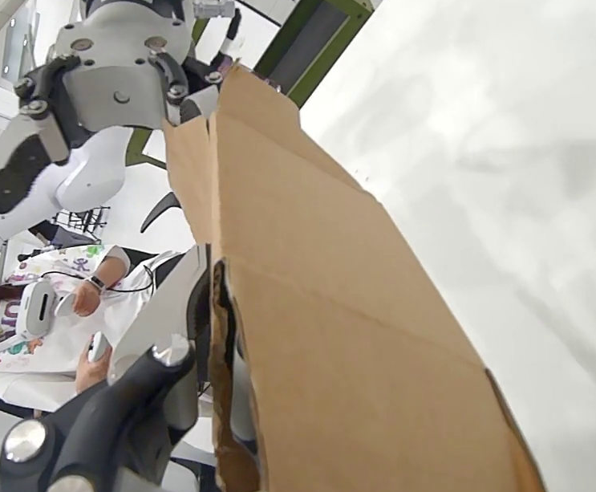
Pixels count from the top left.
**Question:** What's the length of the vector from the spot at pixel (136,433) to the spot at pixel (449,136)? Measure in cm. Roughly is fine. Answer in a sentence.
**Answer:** The spot at pixel (136,433) and the spot at pixel (449,136) are 35 cm apart.

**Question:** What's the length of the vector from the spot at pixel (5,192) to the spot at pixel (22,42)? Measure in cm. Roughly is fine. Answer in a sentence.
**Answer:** The spot at pixel (5,192) and the spot at pixel (22,42) are 651 cm apart.

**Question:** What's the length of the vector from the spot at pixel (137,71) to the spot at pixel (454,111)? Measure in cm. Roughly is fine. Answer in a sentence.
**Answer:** The spot at pixel (137,71) and the spot at pixel (454,111) are 28 cm apart.

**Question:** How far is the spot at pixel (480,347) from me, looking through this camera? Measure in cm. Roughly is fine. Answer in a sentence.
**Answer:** The camera sees the spot at pixel (480,347) at a depth of 28 cm.

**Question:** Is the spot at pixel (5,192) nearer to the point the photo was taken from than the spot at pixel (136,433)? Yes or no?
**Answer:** no

